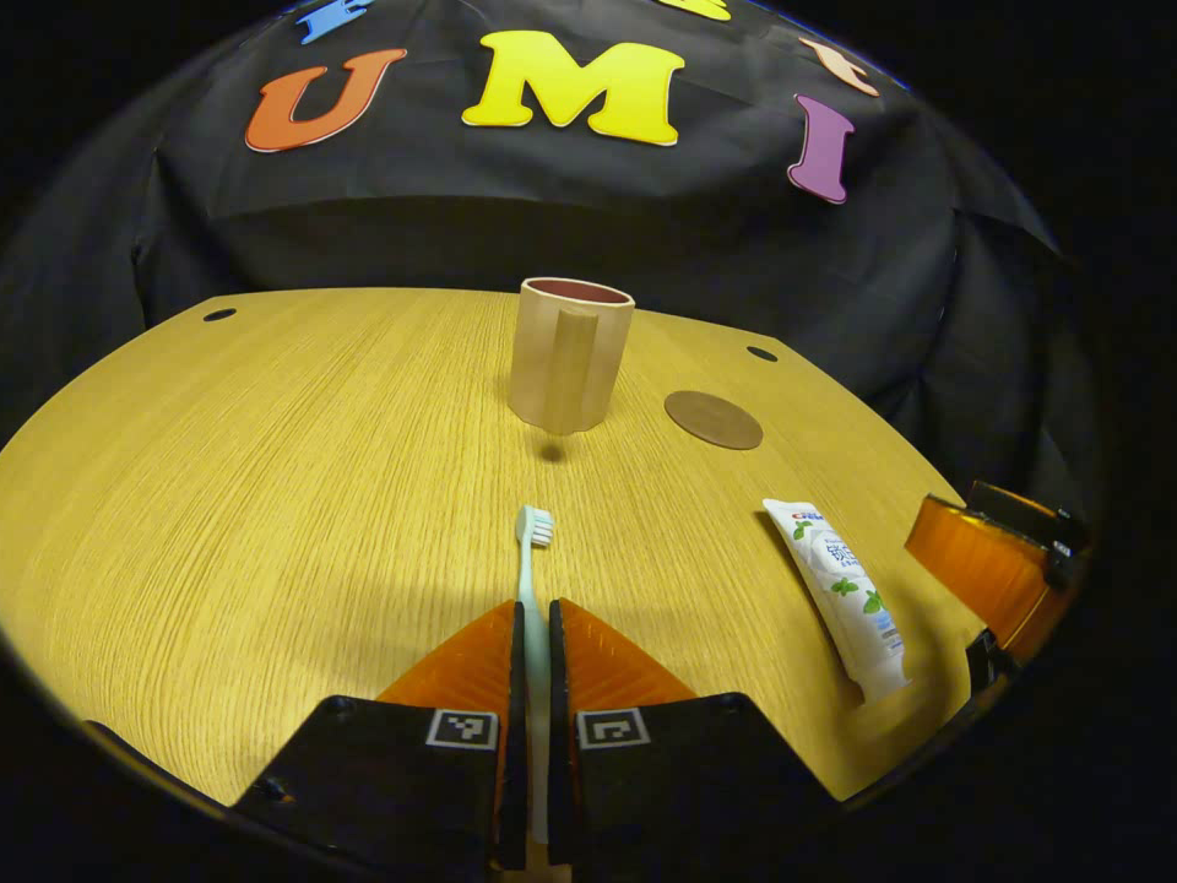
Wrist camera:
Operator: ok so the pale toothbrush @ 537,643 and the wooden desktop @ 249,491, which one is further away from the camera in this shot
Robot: wooden desktop
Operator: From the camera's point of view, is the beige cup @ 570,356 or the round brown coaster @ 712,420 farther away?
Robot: round brown coaster
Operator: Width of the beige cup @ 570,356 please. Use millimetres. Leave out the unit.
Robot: 69
